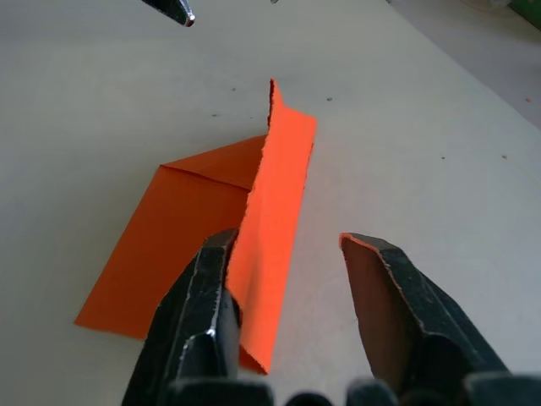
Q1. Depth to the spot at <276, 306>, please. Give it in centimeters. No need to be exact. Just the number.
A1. 13

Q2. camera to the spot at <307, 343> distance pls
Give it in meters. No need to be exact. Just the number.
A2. 0.13

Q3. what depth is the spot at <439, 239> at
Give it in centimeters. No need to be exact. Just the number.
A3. 17

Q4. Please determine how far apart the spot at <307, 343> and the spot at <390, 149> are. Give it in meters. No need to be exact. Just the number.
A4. 0.13

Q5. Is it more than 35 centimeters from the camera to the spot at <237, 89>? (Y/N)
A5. N

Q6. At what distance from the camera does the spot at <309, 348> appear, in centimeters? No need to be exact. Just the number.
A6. 13

